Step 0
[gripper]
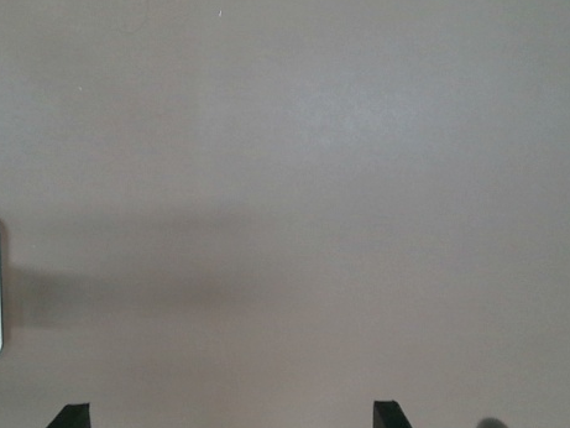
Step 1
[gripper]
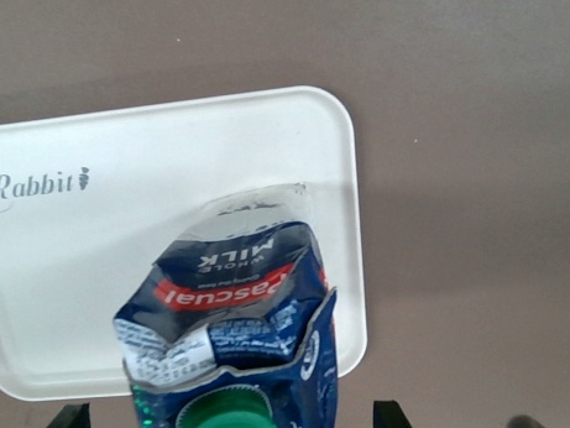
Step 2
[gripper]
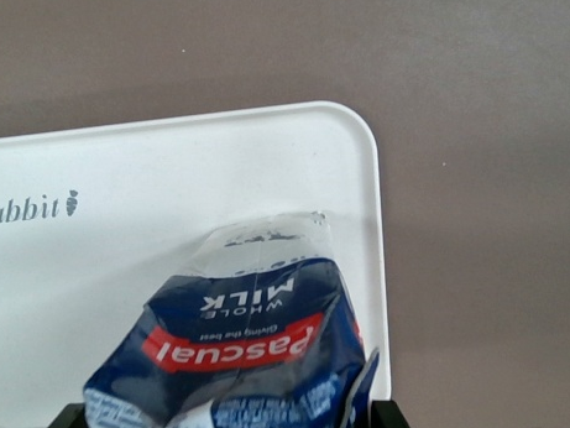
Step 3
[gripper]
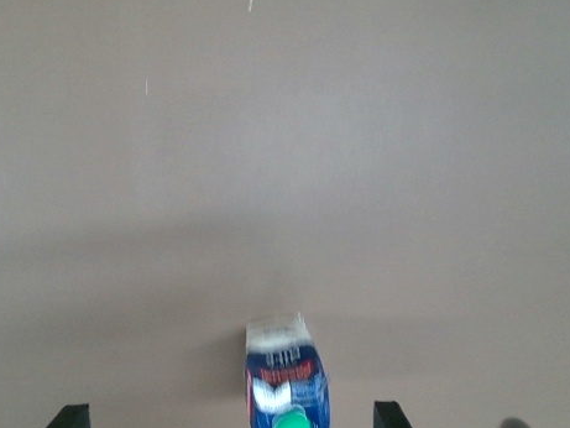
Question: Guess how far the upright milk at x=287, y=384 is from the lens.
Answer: ~16.4 inches

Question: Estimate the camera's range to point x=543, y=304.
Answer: ~25.0 inches

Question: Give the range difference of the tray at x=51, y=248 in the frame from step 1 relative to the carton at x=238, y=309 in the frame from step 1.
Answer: ~7.2 inches

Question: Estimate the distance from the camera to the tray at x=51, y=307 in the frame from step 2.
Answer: ~11.8 inches

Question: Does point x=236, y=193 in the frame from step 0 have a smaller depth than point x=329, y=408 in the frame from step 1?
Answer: No

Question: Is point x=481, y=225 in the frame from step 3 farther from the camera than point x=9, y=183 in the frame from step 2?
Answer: Yes

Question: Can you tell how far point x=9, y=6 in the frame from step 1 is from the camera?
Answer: ~12.3 inches

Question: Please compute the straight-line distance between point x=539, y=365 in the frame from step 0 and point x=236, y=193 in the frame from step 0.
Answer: ~19.2 inches

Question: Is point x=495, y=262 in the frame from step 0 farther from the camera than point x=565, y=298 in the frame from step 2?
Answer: Yes

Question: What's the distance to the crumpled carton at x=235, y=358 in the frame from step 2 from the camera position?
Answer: ~5.0 inches

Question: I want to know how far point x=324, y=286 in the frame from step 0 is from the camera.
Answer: ~25.7 inches

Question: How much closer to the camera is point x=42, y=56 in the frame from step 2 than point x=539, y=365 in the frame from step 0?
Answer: 15.4 inches

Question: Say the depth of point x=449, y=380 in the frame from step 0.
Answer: ~26.6 inches

